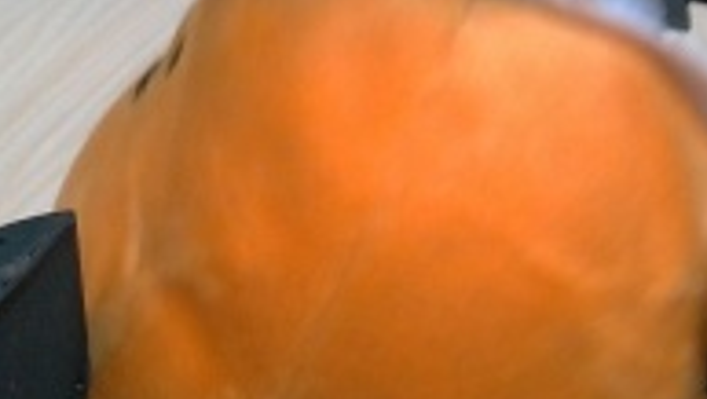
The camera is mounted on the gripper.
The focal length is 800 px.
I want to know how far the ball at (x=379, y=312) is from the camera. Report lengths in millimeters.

76 mm

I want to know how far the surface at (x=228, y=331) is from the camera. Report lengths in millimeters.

79 mm

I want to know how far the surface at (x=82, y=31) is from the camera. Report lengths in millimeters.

359 mm

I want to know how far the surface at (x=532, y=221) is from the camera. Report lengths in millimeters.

78 mm

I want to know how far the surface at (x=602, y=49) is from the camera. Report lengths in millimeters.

101 mm

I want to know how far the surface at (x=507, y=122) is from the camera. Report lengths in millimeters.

94 mm

